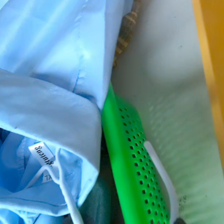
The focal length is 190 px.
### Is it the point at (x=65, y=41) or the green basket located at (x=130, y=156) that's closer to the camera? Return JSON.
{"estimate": "green basket located at (x=130, y=156)"}

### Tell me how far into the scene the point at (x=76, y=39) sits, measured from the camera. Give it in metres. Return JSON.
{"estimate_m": 0.151}

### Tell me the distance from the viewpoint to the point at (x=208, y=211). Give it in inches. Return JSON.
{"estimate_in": 6.8}

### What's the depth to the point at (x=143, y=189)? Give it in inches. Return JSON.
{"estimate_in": 5.1}

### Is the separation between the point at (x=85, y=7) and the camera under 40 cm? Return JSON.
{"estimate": true}

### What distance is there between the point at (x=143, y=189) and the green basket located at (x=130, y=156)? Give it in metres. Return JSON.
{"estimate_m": 0.022}

